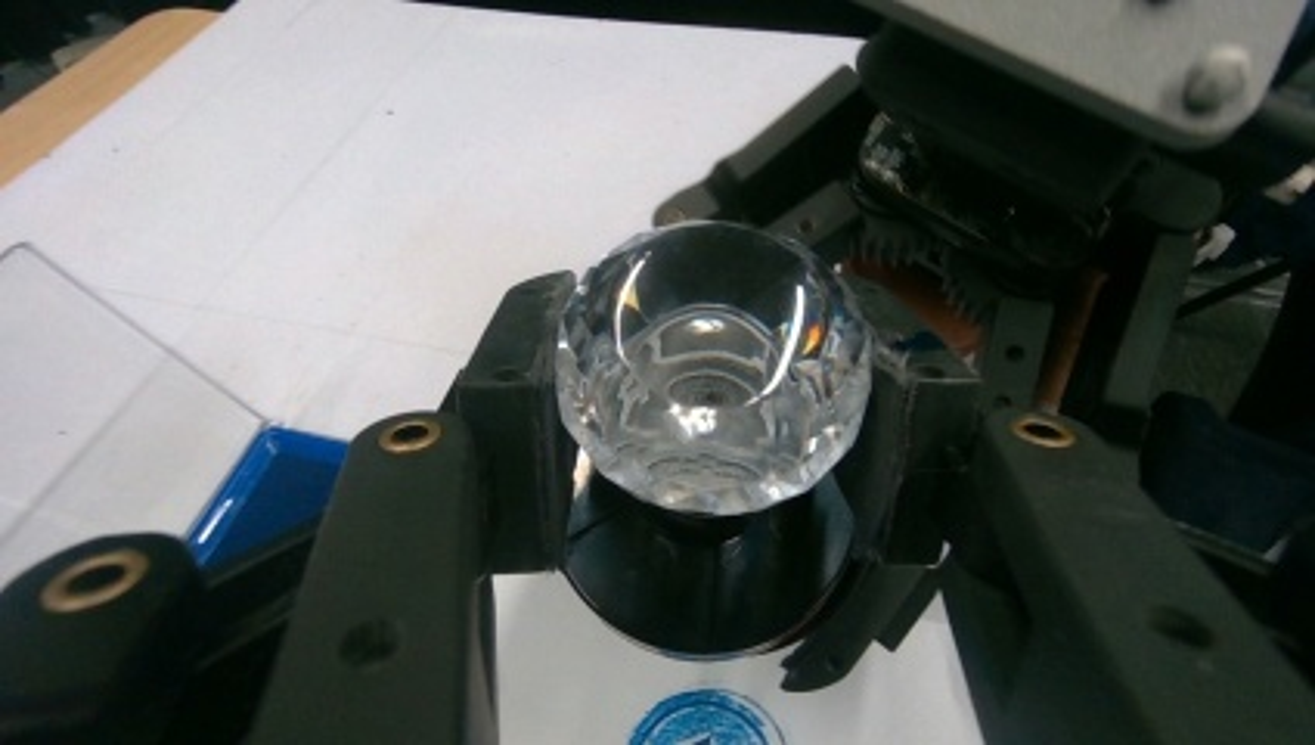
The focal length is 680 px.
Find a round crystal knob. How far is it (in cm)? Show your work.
Location: (708, 426)
Endpoints: (556, 369), (866, 369)
Span in the image = 866 − 556 = 310 px
Physical span ≈ 3.8 cm
Depth = focal length × physical span ÷ span in the image = 680 × 3.8 ÷ 310 = 8.3 cm
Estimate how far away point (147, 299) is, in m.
0.293
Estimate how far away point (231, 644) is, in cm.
6.3
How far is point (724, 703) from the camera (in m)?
0.191
